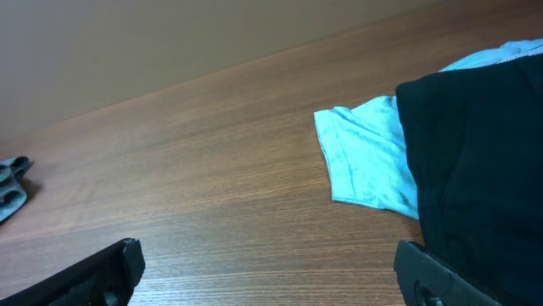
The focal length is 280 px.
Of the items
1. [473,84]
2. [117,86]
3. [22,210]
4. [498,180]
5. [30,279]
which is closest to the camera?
[498,180]

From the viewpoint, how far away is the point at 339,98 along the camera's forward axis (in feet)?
1.304

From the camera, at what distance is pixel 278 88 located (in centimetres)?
47.5

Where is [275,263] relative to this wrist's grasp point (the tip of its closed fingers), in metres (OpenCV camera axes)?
(0.006, 0.066, 0.155)

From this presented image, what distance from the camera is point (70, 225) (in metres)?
0.387

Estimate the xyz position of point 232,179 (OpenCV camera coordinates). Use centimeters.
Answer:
(-4.6, 3.5, 34.7)

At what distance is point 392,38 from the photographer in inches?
18.52

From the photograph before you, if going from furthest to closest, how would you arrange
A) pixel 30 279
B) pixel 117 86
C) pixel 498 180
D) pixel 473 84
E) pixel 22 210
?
pixel 117 86 > pixel 22 210 > pixel 30 279 > pixel 473 84 > pixel 498 180

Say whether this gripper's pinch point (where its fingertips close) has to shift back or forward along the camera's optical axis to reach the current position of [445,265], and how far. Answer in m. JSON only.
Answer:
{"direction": "back", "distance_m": 0.023}

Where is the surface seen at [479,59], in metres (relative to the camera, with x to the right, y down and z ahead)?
(0.264, -0.116, 0.342)

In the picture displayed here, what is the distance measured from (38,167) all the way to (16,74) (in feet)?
0.803

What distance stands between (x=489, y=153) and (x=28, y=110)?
0.939m

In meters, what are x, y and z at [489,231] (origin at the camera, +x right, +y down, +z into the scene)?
(0.157, 0.057, 0.194)

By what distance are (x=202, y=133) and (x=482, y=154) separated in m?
0.363

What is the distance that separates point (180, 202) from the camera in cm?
34.8

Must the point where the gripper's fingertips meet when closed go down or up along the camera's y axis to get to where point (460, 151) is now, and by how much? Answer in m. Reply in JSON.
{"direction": "up", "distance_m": 0.035}

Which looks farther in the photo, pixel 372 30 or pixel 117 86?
pixel 117 86

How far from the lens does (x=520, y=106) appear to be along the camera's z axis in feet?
0.819

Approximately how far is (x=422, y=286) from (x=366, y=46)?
475 mm

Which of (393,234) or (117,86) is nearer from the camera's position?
(393,234)

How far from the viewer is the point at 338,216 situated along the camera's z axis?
0.263 metres

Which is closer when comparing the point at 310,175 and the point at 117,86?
the point at 310,175

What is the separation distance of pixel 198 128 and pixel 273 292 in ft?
1.007

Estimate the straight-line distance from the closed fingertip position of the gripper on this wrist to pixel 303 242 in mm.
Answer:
172

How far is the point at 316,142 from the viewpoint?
1.139ft

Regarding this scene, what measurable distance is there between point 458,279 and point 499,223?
0.176 m

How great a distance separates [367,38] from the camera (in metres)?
0.500
